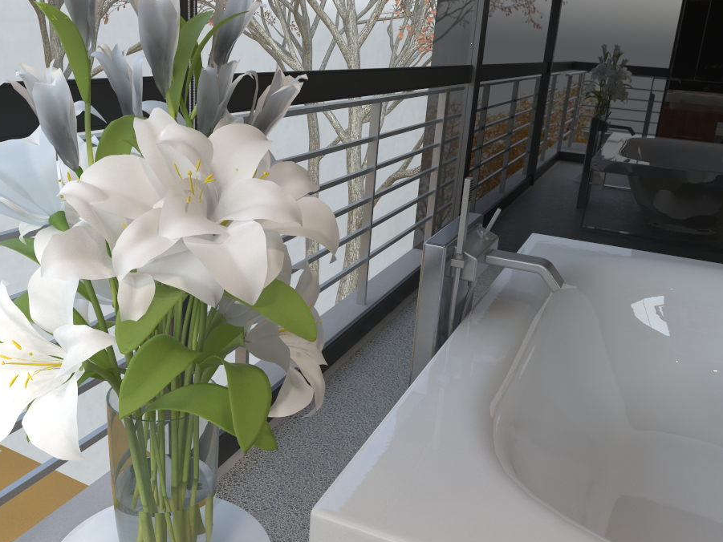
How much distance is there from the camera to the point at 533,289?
2153 mm

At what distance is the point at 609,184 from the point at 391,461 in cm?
294

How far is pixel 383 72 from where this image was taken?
2.62 m

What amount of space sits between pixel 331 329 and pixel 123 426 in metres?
3.78

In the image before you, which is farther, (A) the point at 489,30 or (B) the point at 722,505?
(A) the point at 489,30

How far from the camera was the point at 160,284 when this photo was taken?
0.92 meters

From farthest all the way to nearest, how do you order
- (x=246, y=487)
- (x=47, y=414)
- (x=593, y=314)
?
(x=593, y=314)
(x=246, y=487)
(x=47, y=414)

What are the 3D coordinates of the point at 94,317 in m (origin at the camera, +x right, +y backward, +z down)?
(-0.89, -2.35, 0.16)

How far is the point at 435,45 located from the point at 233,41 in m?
5.40

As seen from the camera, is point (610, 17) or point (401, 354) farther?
point (610, 17)

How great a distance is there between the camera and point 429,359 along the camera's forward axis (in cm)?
185

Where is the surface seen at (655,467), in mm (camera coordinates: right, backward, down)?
(882, -2146, 588)

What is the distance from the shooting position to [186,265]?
0.72 metres

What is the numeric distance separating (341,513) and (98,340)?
544mm

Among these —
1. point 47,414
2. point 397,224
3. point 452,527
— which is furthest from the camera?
point 397,224

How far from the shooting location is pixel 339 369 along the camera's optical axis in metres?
2.67

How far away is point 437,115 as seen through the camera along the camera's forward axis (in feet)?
20.3

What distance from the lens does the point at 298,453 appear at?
2114mm

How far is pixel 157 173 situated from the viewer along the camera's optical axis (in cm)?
71

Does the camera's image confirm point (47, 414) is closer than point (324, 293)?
Yes

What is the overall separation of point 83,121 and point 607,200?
308 centimetres

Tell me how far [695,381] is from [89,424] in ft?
6.69

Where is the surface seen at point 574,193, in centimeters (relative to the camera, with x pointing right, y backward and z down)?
(114, -384, -42)
